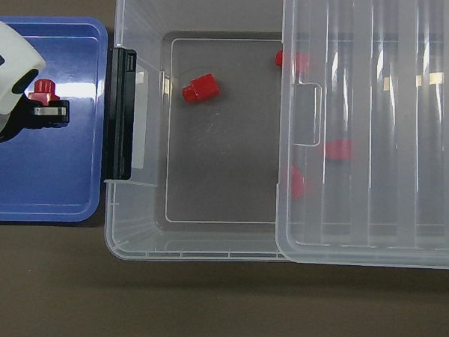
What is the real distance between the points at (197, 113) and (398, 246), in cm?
38.9
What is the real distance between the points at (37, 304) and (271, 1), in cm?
62.4
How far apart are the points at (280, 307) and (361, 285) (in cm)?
13.4
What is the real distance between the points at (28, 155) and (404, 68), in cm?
61.2
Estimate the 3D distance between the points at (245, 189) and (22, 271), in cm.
37.8
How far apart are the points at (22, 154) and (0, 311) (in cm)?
25.0
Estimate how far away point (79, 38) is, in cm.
86.9
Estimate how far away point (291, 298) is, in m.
0.827
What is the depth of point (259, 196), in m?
0.838
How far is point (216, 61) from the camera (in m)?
0.872
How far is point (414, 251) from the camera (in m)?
0.657
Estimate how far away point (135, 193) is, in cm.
84.3
